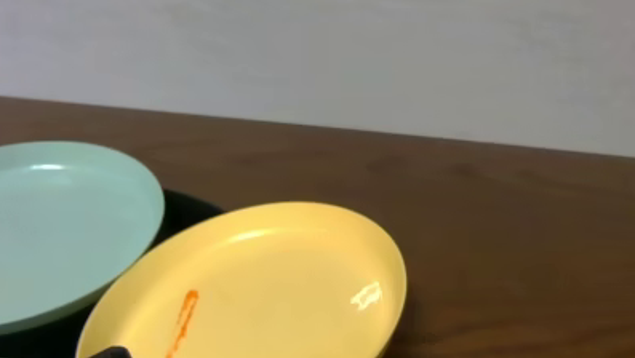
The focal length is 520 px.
Tell me if the pale wall at pixel x=440, y=16 is nearer to the camera than 100 cm.
(A) No (B) Yes
Answer:
B
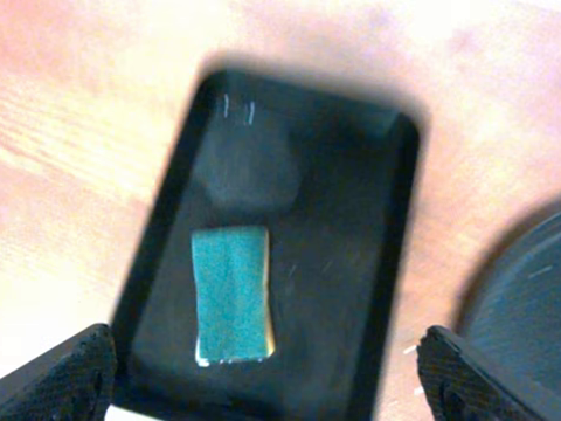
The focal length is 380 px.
Tell me if the spot at x=304, y=404 is nearer to the camera than 20 cm.
(A) Yes (B) No
Answer:
B
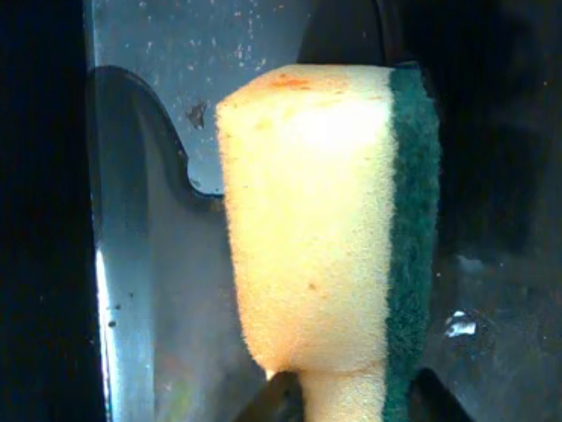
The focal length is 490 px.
Tell me if the sponge at pixel x=313, y=218 is nearer to the camera than 10 cm.
(A) Yes (B) No
Answer:
A
